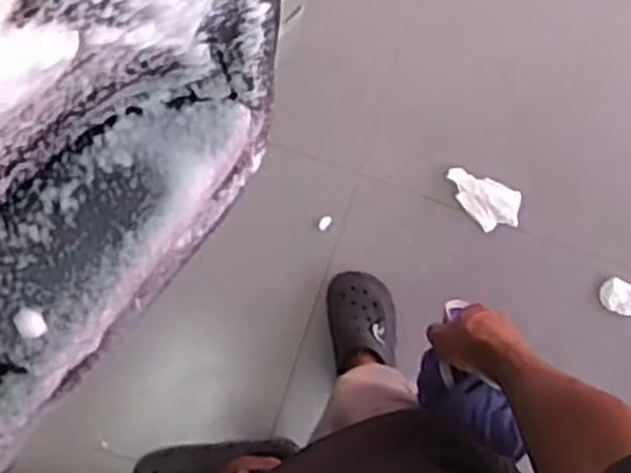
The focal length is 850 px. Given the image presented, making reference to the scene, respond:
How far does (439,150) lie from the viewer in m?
1.58

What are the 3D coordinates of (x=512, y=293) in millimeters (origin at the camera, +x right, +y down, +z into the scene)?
(373, 108, 1586)

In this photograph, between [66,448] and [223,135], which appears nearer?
[223,135]

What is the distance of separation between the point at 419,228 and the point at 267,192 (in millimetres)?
291

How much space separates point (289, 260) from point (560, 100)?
702 millimetres

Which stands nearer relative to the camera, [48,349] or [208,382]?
[48,349]

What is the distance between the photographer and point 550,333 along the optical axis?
1563 millimetres

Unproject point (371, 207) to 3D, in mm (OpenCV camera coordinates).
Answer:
(106, -54, 1586)

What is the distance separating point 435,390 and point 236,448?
0.80 metres

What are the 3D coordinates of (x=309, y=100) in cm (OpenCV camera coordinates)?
(-0.9, -24.7, 154.6)

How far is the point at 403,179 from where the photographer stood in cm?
157.5

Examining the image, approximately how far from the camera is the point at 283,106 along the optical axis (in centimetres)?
153.8

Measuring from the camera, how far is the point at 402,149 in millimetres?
1580

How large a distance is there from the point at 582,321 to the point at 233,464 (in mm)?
687

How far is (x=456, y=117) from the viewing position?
1.60 m

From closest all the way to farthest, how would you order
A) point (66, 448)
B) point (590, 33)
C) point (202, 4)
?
point (202, 4), point (66, 448), point (590, 33)

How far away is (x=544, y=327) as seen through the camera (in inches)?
61.81

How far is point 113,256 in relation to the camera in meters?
0.52

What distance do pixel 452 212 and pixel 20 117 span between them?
4.196 feet

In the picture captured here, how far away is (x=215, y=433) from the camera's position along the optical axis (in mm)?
1562

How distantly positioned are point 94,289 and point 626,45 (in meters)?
1.52

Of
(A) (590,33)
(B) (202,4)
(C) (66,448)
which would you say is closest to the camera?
(B) (202,4)

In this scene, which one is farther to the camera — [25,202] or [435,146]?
[435,146]
